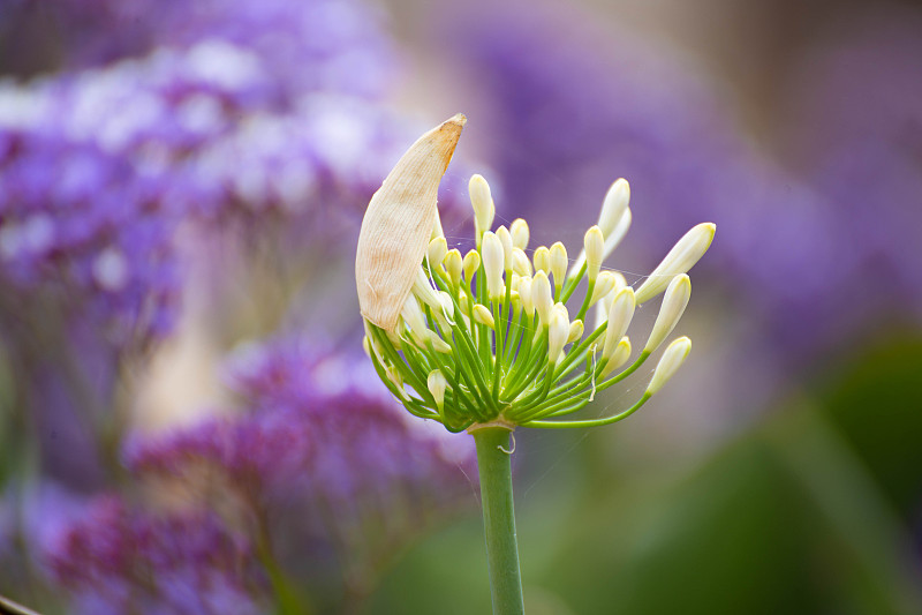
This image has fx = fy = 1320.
### Would a ruler show the cluster of white buds at (519,317) as wider than 1 inch?
Options: No | Yes
Yes

### depth from camera for the cluster of white buds at (519,317)
Options: 8.3 inches | 12.3 inches
12.3 inches

### Looking at this picture, how long is the beige curved sheath?
Options: 1.2 inches | 0.8 inches | 1.8 inches
1.8 inches

### What's the grasp width for the white flower bud at (610,222)?
0.3 inches

### how long is the white flower bud at (610,222)
Options: 1.0 inches | 0.5 inches
1.0 inches

